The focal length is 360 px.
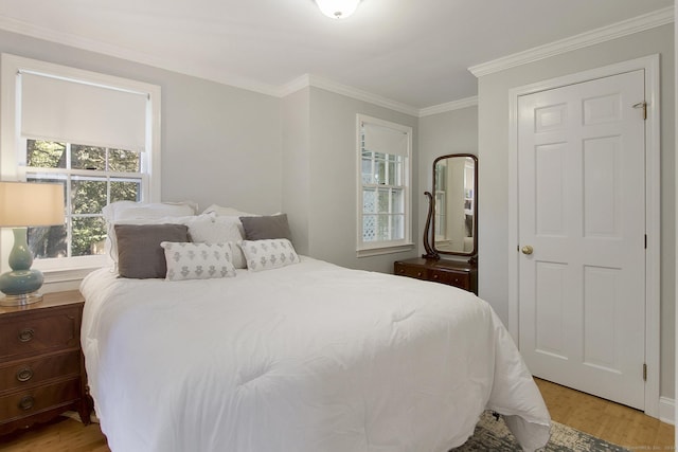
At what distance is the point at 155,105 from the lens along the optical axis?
281 cm

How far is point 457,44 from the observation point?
2.59 metres

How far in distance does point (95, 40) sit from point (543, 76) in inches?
128

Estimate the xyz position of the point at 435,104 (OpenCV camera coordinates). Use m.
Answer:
(1.11, -1.39, 4.07)

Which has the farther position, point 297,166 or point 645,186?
point 297,166

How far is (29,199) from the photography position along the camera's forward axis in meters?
2.00

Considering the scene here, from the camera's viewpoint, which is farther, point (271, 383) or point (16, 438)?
point (16, 438)

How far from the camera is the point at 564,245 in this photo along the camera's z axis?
2.58m

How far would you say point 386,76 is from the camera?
324cm

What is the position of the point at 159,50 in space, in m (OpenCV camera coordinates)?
(-1.35, -1.32, 2.68)

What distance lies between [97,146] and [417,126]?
3295mm

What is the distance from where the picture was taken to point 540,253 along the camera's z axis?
270 cm

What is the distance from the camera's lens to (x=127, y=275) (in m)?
2.08

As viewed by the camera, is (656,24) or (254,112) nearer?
(656,24)

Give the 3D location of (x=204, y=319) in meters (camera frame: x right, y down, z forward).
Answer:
(-0.52, 0.36, 1.37)

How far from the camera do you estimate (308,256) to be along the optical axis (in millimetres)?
3268

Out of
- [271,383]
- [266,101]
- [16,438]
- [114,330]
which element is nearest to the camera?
[271,383]

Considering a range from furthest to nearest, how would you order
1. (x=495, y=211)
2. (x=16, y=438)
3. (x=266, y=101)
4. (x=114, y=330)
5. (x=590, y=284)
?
(x=266, y=101)
(x=495, y=211)
(x=590, y=284)
(x=16, y=438)
(x=114, y=330)

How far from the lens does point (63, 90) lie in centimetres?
245

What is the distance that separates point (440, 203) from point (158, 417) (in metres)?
3.68

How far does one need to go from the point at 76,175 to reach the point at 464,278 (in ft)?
10.8

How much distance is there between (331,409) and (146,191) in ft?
8.03

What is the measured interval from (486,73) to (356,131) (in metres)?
1.29
